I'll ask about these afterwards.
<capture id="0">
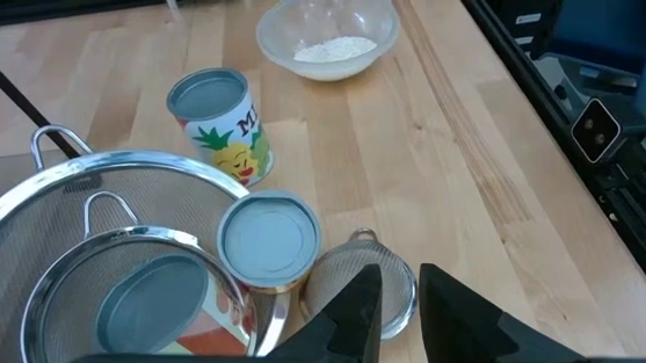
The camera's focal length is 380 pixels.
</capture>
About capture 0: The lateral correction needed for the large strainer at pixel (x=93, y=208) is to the left.
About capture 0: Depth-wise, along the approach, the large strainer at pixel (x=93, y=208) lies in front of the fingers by 11.6 centimetres.
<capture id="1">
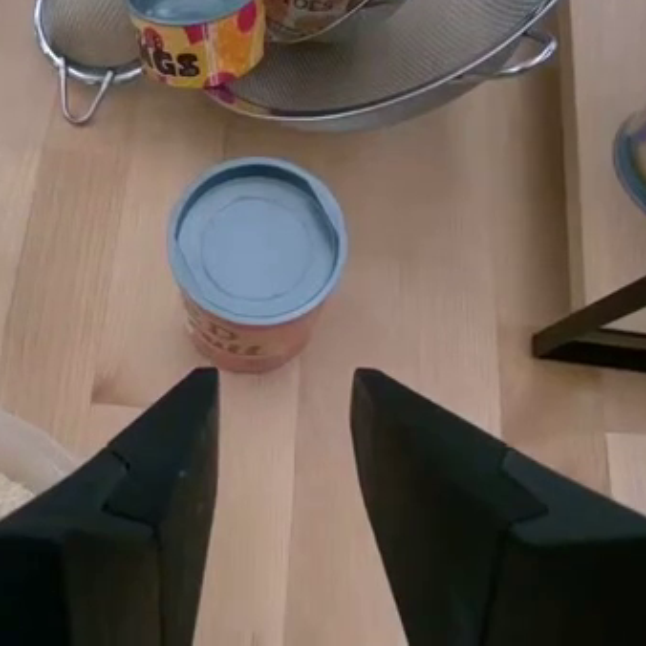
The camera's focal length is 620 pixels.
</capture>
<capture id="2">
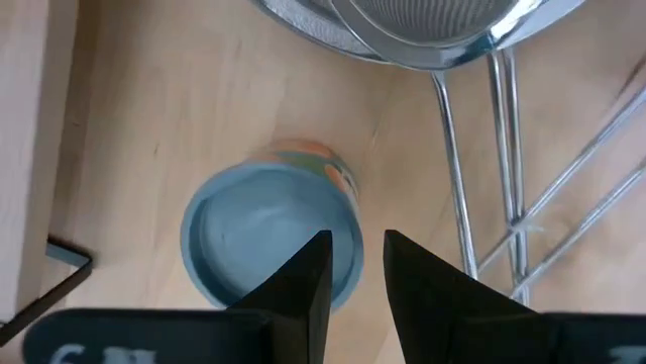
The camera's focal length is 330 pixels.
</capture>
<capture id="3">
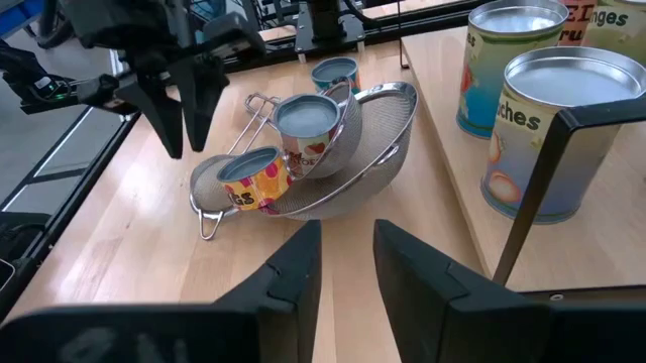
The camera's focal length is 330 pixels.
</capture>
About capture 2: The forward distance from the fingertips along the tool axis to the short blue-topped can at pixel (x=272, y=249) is 0.7 centimetres.
